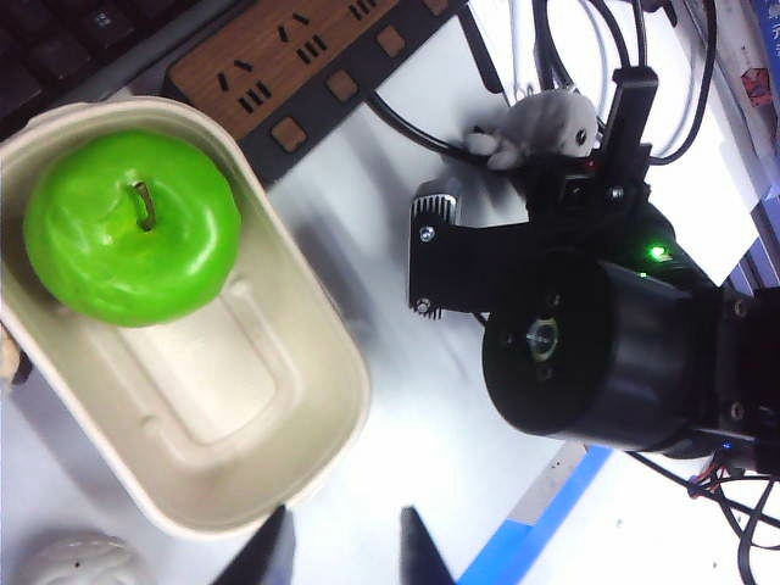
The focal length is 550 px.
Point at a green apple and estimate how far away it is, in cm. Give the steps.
Position in the image: (128, 224)
Endpoints: (101, 137), (163, 321)
Size in the image = sqrt((163 - 101)^2 + (321 - 137)^2) = 194 px
Actual size: about 7.3 cm
Depth = focal length * actual size / size in the image = 550 * 7.3 / 194 = 20.7 cm
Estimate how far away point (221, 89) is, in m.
0.266
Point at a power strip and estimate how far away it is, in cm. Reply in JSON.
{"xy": [287, 62], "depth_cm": 28.2}
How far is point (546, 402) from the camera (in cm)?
17.6
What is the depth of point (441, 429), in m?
0.354
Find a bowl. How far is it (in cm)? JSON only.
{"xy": [330, 404], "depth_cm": 28.2}
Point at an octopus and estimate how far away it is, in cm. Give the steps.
Position in the image: (542, 122)
Endpoints: (466, 141), (596, 117)
Size in the image = sqrt((596 - 466)^2 + (141 - 117)^2) = 132 px
Actual size: about 7.9 cm
Depth = focal length * actual size / size in the image = 550 * 7.9 / 132 = 32.9 cm
